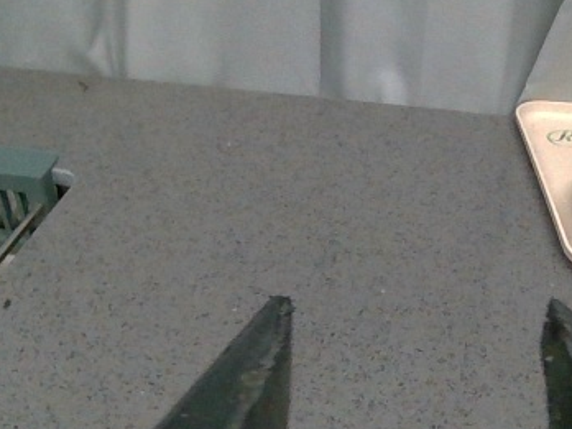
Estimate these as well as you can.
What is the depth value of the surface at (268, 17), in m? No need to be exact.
0.65 meters.
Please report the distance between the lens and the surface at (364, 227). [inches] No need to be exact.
20 inches.
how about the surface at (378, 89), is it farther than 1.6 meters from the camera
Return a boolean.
False
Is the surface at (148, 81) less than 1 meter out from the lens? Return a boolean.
True
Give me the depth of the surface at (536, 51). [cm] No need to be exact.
63 centimeters.
